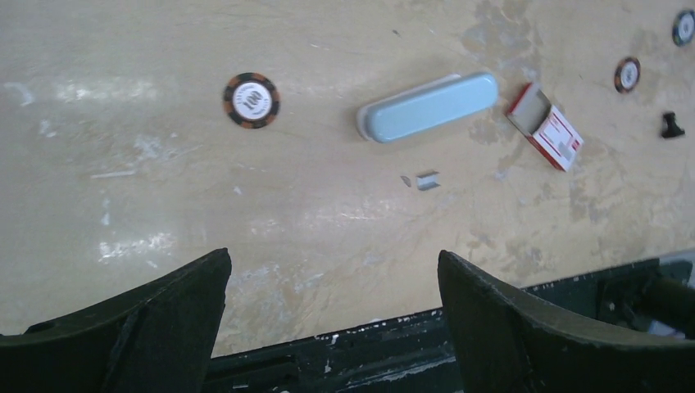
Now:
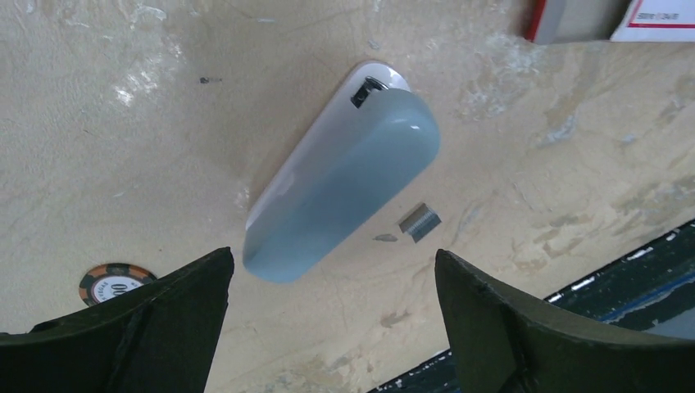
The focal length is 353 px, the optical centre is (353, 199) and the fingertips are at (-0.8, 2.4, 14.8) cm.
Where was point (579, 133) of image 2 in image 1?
[506, 182]
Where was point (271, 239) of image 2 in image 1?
[398, 105]
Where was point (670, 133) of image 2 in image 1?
[536, 212]
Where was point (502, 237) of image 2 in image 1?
[455, 227]
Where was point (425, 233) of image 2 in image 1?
[426, 191]
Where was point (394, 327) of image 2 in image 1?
[367, 266]
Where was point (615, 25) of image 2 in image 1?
[534, 130]
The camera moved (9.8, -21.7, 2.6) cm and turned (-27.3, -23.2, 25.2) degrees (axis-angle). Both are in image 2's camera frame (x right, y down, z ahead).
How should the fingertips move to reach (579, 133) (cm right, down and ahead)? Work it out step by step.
Match in image 1: (506, 182)
Lens distortion: small
Without the rotation = (506, 182) rotated by (27.3, 23.2, -25.2) degrees = (711, -209)
Parallax in y = -209 − 133 = -342 px
Pixels from centre = -209 − 199 = -408 px
Depth = (focal length × move down − pixels from centre × move ahead) / parallax = (353 × (-21.7) − (-408) × 2.6) / (-342) = (-7660.1 − (-1060.8)) / (-342) = -6599.3 / (-342) = 19.3 cm
Right of the camera = (x − centre x) × depth / focal length = (579 − 353) × 19.3 / 353 = 12.4 cm
Down from the camera = (y − centre y) × depth / focal length = (133 − 199) × 19.3 / 353 = -3.6 cm
Offset = (right, down, depth) − fingertips = (12.4, -3.6, 19.3) − (-0.8, 2.4, 14.8) = (13.2, -6.0, 4.5) cm
Is that point where the fingertips would close? no
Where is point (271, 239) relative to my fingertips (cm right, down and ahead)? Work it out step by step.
Match in image 1: (398, 105)
Lens distortion: small
Without the rotation = (398, 105) rotated by (27.3, 23.2, -25.2) degrees = (482, -211)
Parallax in y = -211 − 239 = -450 px
Pixels from centre = -211 − 199 = -410 px
Depth = (focal length × move down − pixels from centre × move ahead) / parallax = (353 × (-21.7) − (-410) × 2.6) / (-450) = (-7660.1 − (-1066)) / (-450) = -6594.1 / (-450) = 14.7 cm
Right of the camera = (x − centre x) × depth / focal length = (271 − 353) × 14.7 / 353 = -3.4 cm
Down from the camera = (y − centre y) × depth / focal length = (239 − 199) × 14.7 / 353 = 1.7 cm
Offset = (right, down, depth) − fingertips = (-3.4, 1.7, 14.7) − (-0.8, 2.4, 14.8) = (-2.6, -0.7, -0.1) cm
Is that point where the fingertips would close? maybe
